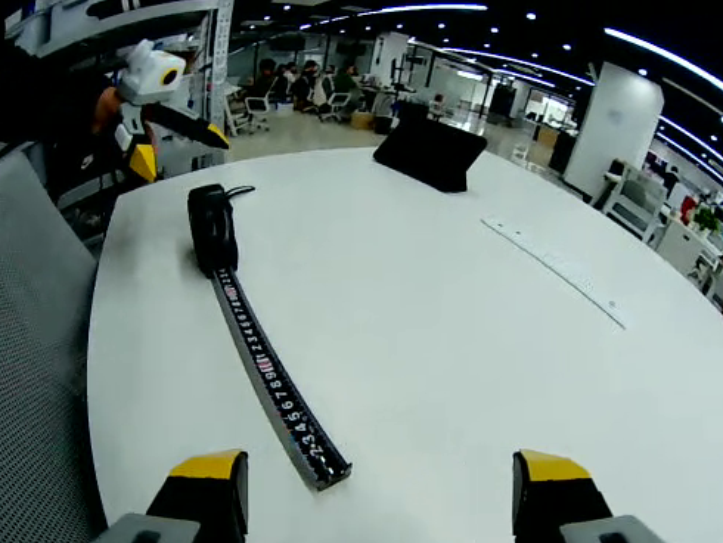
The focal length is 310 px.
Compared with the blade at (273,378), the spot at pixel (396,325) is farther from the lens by 7.7 cm.
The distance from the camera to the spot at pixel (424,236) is 43.7 cm.
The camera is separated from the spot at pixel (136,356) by 21.8 cm.
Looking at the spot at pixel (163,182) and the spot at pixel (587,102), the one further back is the spot at pixel (587,102).
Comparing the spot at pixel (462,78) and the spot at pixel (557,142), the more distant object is the spot at pixel (462,78).
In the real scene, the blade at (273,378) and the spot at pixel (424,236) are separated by 30.1 cm, point to point.
